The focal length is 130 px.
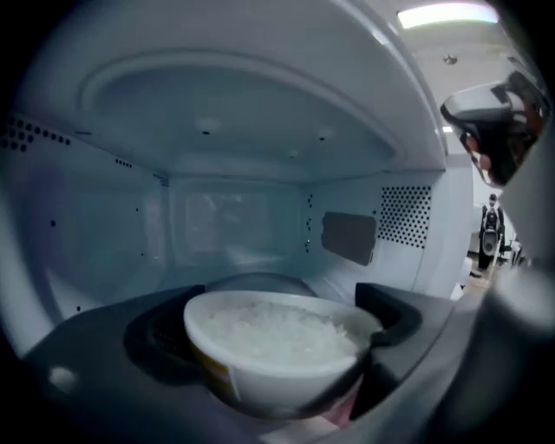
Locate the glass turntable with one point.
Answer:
(260, 283)

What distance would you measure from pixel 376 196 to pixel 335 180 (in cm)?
7.8

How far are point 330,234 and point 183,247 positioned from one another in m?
0.27

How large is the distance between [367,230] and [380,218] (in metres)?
0.02

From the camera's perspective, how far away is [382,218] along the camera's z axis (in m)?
0.13

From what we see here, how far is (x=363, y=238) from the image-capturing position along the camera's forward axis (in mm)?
158

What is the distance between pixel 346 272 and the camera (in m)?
0.18

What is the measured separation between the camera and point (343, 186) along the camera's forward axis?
18.8 centimetres

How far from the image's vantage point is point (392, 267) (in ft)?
0.39

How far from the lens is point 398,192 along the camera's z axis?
0.11 meters

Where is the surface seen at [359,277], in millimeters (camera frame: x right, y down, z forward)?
(112, 79, 159)

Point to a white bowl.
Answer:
(276, 345)

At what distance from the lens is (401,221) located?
111 millimetres

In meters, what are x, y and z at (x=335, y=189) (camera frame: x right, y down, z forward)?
(0.092, -0.055, 0.205)

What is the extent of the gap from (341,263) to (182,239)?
0.939 ft

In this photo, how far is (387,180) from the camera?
124mm
